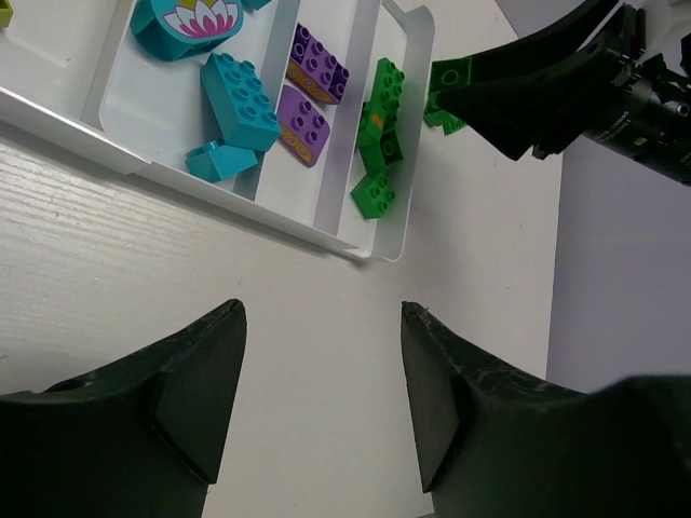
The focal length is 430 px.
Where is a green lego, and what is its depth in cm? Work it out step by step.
Position in the image: (373, 194)
Endpoints: (364, 178), (385, 213)
Size in the image = √((385 − 364)² + (213 − 178)²) = 41 px
Real size ≈ 3.8 cm
Distance = focal length × real size / size in the image = 430 × 3.8 / 41 = 39.9 cm
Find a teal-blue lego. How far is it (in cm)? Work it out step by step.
Position in the image: (248, 121)
Endpoints: (222, 55), (259, 150)
Size in the image = √((259 − 222)² + (150 − 55)²) = 102 px
Real size ≈ 6.5 cm
Distance = focal length × real size / size in the image = 430 × 6.5 / 102 = 27.4 cm
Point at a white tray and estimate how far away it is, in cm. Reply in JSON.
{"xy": [80, 86], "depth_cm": 23.6}
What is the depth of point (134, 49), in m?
0.254
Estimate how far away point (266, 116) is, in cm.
26.6
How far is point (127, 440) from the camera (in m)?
0.067
